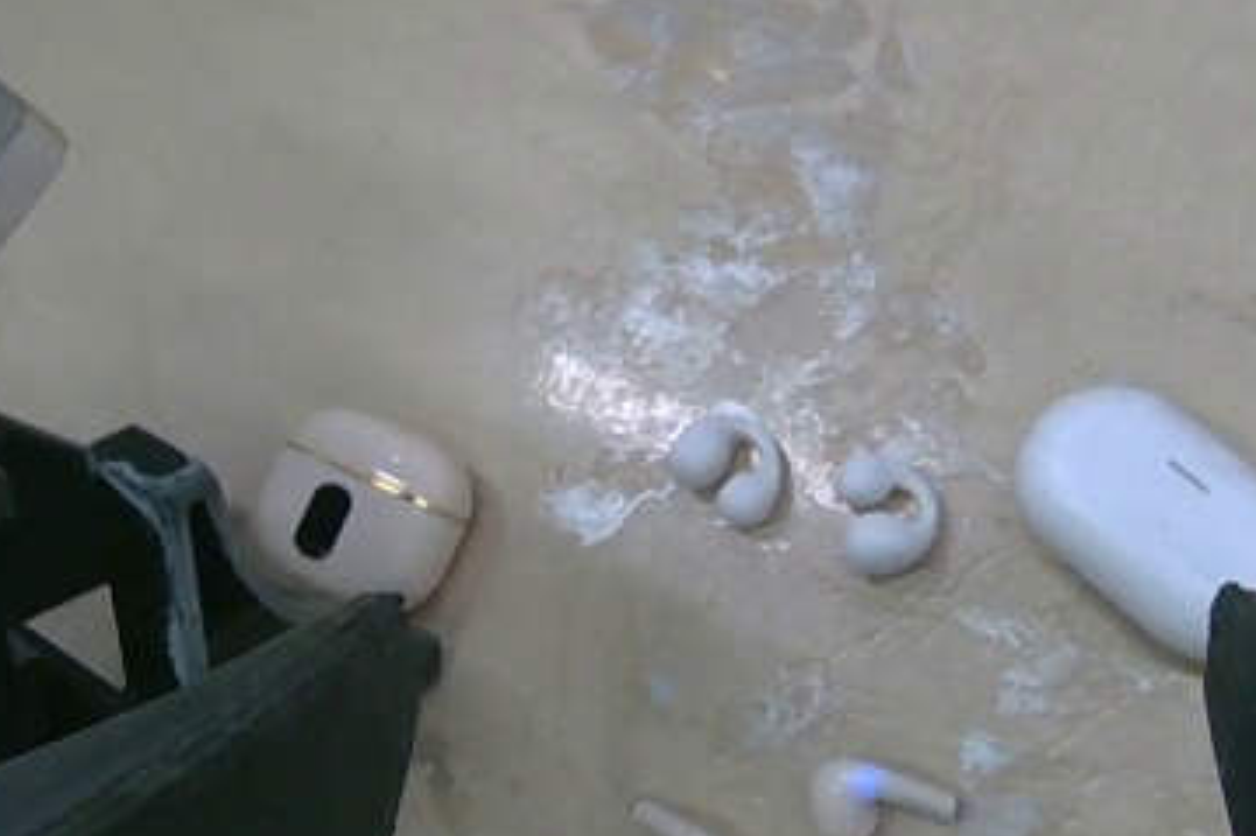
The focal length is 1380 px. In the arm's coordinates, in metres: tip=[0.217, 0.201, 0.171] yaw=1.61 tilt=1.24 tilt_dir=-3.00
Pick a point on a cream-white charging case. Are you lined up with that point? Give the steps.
Cream-white charging case: at (1135, 494)
Spot straight below the gripper: (1025, 783)
Error right in the picture ≈ 0.029 m
Error up in the picture ≈ 0.053 m
Picture right, in the arm's axes = (cos(yaw), sin(yaw)) = (cos(1.61), sin(1.61)) = (-0.039, 0.999)
Picture up, in the arm's axes = (-sin(yaw), cos(yaw)) = (-0.999, -0.039)
Move = error right × picture right + error up × picture up = 0.029 × (-0.039, 0.999) + 0.053 × (-0.999, -0.039) = (-0.054, 0.027) m
Goal = tip + move = (0.217, 0.201) + (-0.054, 0.027) = (0.163, 0.228) m
Length of the move = √((-0.054)² + 0.027²) = 0.060 m
Lined up (within 0.02 m)? 0.060 ≥ 0.02, so no
